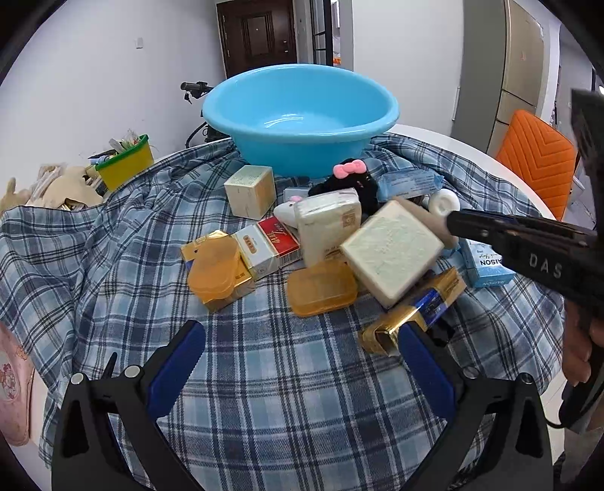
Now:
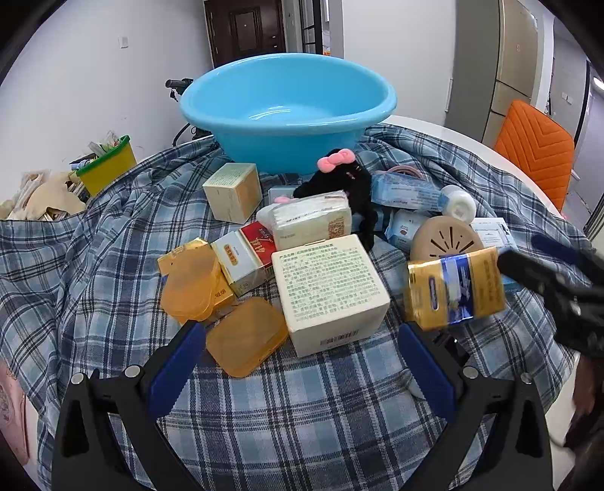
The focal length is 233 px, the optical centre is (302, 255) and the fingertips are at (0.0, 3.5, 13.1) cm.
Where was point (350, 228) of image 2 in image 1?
[359, 219]
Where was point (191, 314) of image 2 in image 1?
[215, 291]
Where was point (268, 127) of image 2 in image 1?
[283, 135]
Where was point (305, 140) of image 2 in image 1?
[317, 148]
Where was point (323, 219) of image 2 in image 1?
[338, 210]
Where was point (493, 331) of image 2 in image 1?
[484, 321]
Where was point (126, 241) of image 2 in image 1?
[149, 230]
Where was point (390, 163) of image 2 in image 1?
[392, 169]
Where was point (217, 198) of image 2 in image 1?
[237, 196]
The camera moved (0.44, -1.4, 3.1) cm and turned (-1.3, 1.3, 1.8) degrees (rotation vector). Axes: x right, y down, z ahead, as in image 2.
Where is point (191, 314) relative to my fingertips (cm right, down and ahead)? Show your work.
Match in image 1: (215, 291)
Lens distortion: too large to triangulate
Depth by eye ≈ 14.9 cm
Right of the camera ≈ -7.9 cm
Down from the camera ≈ 4.2 cm
Offset = (right, down, depth) - fingertips = (-7.9, 4.2, 14.9) - (0.0, 3.5, 13.1) = (-7.9, 0.7, 1.8) cm
Would closing now pinch that exact spot? no
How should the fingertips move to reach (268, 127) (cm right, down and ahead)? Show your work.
Match in image 1: (283, 135)
Lens distortion: too large to triangulate
Depth by eye ≈ 18.7 cm
Right of the camera ≈ -3.0 cm
Down from the camera ≈ -11.6 cm
Offset = (right, down, depth) - fingertips = (-3.0, -11.6, 18.7) - (0.0, 3.5, 13.1) = (-3.0, -15.1, 5.6) cm
Would closing now pinch that exact spot? no
